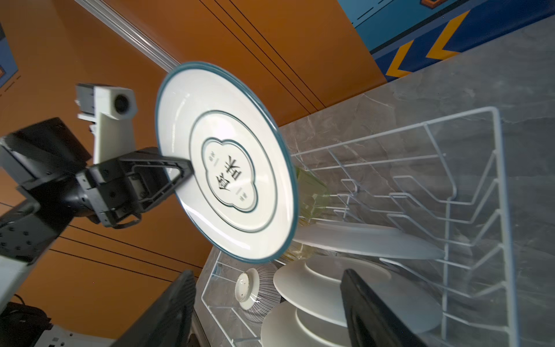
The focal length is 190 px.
Q: How far should the hand move laterally to line up with the dish rack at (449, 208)? Report lengths in inches. Leave out the unit. Positive means right.
A: 9.8
Q: How far is the dish rack beyond where the jaws currently end, along the gripper axis? Report lengths in inches. Leave out the unit.
A: 5.9
